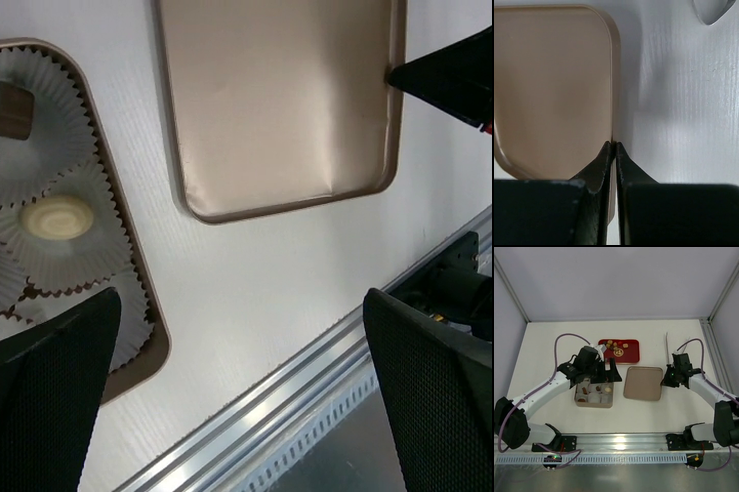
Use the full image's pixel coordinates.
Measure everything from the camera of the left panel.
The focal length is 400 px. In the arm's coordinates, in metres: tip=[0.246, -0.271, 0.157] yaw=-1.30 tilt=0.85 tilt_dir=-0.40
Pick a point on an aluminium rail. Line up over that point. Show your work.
Aluminium rail: pixel (310, 389)
Going straight down, the gripper lands at: (143, 245)
Error right in the picture ~ 0.192 m
Error up in the picture ~ -0.195 m
Picture right, in the arm's axes = (cos(yaw), sin(yaw)) = (cos(-1.30), sin(-1.30)) = (0.267, -0.964)
Picture up, in the arm's axes = (-sin(yaw), cos(yaw)) = (0.964, 0.267)
Move = error right * picture right + error up * picture up = 0.192 * (0.267, -0.964) + (-0.195) * (0.964, 0.267) = (-0.137, -0.237) m
Goal = tip + move = (0.246, -0.271) + (-0.137, -0.237) = (0.109, -0.508) m
Distance to move = sqrt((-0.137)**2 + (-0.237)**2) = 0.274 m
Lined up before the move (within 0.02 m)? 0.274 >= 0.02, so no
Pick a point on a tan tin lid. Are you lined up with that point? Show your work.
Tan tin lid: pixel (280, 102)
Going straight down, the gripper lands at: (143, 245)
Error right in the picture ~ 0.131 m
Error up in the picture ~ 0.087 m
Picture right, in the arm's axes = (cos(yaw), sin(yaw)) = (cos(-1.30), sin(-1.30)) = (0.267, -0.964)
Picture up, in the arm's axes = (-sin(yaw), cos(yaw)) = (0.964, 0.267)
Move = error right * picture right + error up * picture up = 0.131 * (0.267, -0.964) + 0.087 * (0.964, 0.267) = (0.119, -0.103) m
Goal = tip + move = (0.246, -0.271) + (0.119, -0.103) = (0.365, -0.374) m
Distance to move = sqrt(0.119**2 + (-0.103)**2) = 0.157 m
Lined up (within 0.02 m)? 0.157 >= 0.02, so no
